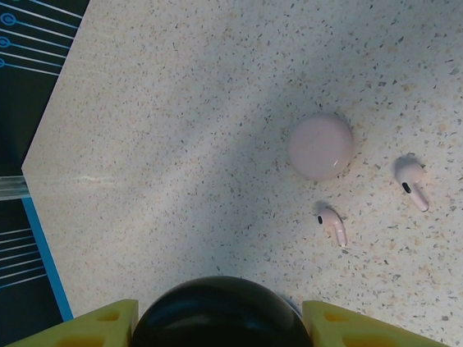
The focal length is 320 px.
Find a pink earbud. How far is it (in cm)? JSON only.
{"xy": [327, 217], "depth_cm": 24.3}
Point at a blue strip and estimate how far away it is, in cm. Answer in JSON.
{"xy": [45, 252], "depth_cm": 67.6}
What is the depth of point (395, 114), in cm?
21.5
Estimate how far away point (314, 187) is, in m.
0.26
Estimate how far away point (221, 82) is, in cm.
30.8
